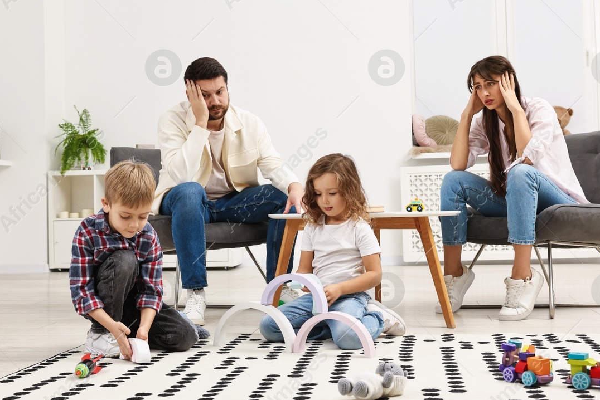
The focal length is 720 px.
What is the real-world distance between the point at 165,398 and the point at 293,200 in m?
1.15

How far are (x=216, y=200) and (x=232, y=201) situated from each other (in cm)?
8

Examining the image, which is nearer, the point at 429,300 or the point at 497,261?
the point at 429,300

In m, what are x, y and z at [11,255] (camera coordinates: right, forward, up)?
(-1.89, 4.68, -0.37)

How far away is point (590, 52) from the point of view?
4749 millimetres

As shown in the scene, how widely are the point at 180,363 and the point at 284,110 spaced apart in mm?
3194

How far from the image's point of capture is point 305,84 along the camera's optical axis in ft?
15.5

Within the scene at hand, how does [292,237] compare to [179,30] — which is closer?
[292,237]

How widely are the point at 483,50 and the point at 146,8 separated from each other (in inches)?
90.2

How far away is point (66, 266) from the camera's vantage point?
4637mm

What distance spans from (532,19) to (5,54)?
3476 millimetres

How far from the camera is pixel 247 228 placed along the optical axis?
2.60 m

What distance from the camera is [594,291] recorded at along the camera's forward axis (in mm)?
3105

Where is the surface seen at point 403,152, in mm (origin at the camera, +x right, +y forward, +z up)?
(673, 4703, 306)

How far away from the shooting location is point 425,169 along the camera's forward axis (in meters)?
4.61

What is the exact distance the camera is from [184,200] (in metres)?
2.41

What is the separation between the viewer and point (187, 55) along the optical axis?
15.8 ft

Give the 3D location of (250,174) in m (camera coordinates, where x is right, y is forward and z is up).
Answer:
(-0.19, 2.73, 0.10)

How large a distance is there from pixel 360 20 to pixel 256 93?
83 centimetres

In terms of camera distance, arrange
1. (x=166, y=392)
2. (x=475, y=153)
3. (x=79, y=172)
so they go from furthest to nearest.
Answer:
1. (x=79, y=172)
2. (x=475, y=153)
3. (x=166, y=392)

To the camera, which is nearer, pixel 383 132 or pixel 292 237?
pixel 292 237

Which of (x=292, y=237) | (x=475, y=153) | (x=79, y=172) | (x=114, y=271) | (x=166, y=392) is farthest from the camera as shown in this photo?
(x=79, y=172)

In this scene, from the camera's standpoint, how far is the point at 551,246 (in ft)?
8.43
